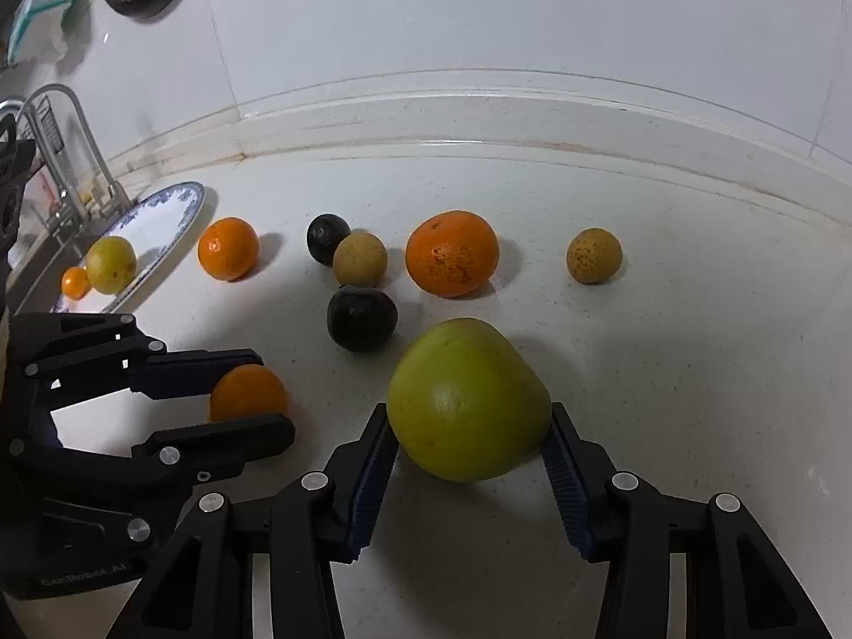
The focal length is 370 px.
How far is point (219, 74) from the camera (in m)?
0.27
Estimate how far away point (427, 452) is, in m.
0.09
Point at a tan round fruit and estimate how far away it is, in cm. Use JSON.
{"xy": [360, 259], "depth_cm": 16.5}
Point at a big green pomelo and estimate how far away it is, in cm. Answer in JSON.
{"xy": [468, 399], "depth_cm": 8.9}
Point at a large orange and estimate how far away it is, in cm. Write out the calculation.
Position in the image: (452, 253)
Endpoints: (404, 254), (499, 254)
Size in the image = 499 - 404 = 95 px
Physical size ≈ 4.1 cm
Depth = focal length × physical size / size in the image = 370 × 4.1 / 95 = 16.0 cm
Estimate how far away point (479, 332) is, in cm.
10.0
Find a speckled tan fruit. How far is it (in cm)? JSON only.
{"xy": [594, 255], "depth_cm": 15.8}
